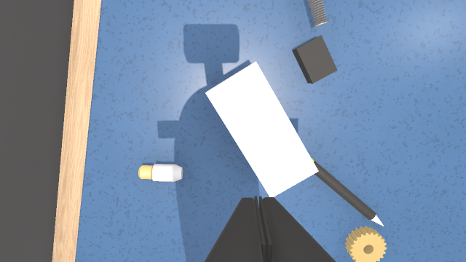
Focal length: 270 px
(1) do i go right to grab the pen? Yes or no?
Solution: yes
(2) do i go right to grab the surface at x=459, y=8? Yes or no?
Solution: yes
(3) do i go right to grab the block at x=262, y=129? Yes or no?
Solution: yes
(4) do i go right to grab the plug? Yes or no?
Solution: no
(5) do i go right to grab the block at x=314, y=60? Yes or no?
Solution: yes
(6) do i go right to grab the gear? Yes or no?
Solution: yes
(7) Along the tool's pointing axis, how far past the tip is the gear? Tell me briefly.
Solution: About 14.4cm, forward only.
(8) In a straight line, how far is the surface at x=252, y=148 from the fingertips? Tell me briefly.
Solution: It's 10.1cm.
